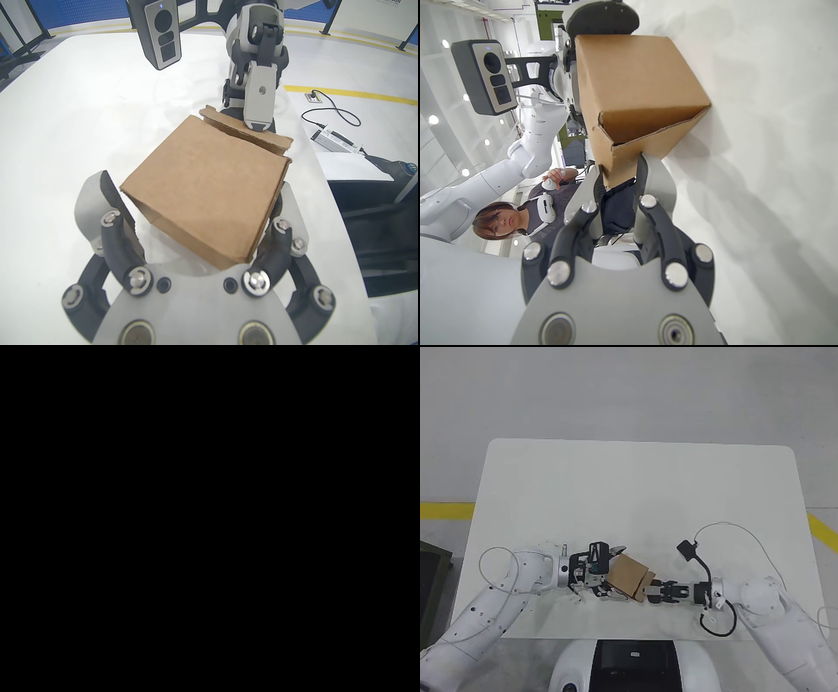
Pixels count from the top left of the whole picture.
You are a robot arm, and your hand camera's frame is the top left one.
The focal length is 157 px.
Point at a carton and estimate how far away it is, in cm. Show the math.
Location: (209, 183)
Endpoints: (145, 159), (272, 210)
Apparent size = sqrt((272 - 145)^2 + (210 - 159)^2) = 137 px
Actual size: about 8.9 cm
Distance from the camera = focal length * actual size / apparent size = 157 * 8.9 / 137 = 10.2 cm
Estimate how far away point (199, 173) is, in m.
0.103
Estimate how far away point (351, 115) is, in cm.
116.7
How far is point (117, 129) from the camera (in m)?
0.230
